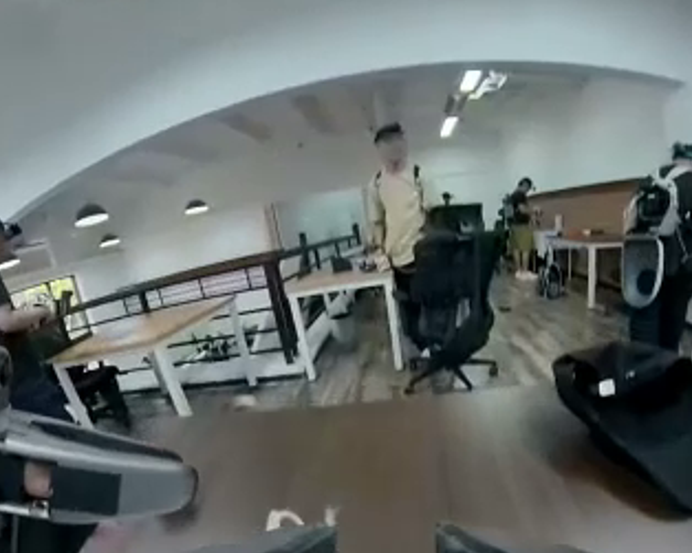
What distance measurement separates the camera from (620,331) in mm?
2304

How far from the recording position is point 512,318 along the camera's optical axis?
3.119 m

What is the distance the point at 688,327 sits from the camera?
215.2cm

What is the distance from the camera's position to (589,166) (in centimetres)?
363.8

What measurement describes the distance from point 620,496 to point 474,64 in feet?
8.649

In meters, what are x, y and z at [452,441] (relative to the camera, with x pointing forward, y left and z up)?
(0.416, -0.152, -0.233)

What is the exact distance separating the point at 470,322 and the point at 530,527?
5.102 feet

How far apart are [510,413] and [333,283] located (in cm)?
197.1

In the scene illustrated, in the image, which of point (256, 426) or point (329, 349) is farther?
point (329, 349)

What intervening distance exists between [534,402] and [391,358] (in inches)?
87.75

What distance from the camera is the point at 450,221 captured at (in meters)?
1.670

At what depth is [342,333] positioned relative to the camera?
10.574ft

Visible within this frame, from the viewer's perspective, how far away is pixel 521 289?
4258mm

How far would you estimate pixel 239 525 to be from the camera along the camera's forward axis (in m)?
0.327

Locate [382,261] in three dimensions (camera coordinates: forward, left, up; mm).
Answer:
(2391, -256, 114)

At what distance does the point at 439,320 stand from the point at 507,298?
102.34 inches

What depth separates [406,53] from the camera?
7.003 feet

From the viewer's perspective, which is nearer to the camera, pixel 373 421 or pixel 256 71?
pixel 373 421

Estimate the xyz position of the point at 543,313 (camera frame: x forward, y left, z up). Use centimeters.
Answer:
(310.6, -205.5, -31.8)

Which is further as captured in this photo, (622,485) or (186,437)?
(186,437)

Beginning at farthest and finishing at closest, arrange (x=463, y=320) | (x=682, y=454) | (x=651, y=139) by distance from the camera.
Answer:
(x=651, y=139) > (x=463, y=320) > (x=682, y=454)

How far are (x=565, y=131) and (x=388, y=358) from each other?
413.6 centimetres

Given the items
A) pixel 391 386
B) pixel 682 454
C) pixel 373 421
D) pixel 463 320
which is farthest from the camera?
pixel 391 386
